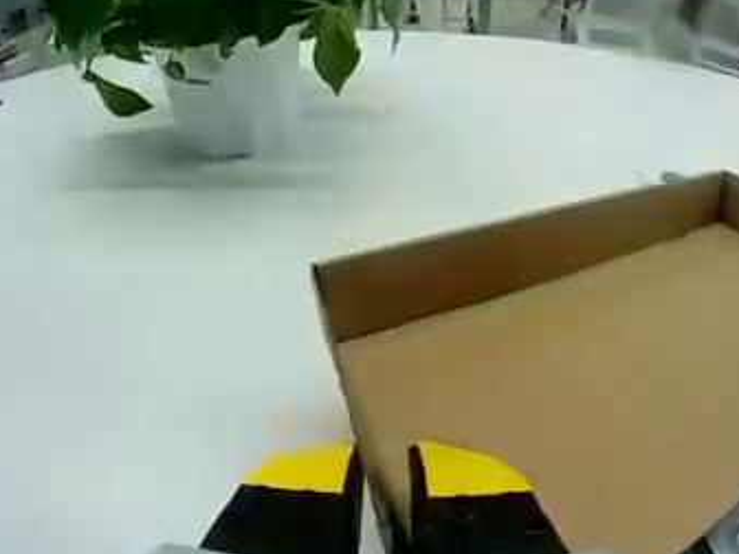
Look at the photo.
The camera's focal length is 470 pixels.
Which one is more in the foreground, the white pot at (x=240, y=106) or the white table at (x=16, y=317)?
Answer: The white table
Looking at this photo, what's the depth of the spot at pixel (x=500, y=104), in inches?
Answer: 21.5 in
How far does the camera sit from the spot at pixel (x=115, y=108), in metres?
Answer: 0.439 m
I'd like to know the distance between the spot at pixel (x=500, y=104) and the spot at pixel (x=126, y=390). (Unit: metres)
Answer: 0.520 m
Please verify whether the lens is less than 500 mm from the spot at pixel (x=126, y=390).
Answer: Yes
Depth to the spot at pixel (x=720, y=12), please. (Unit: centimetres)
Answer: 173.2 cm
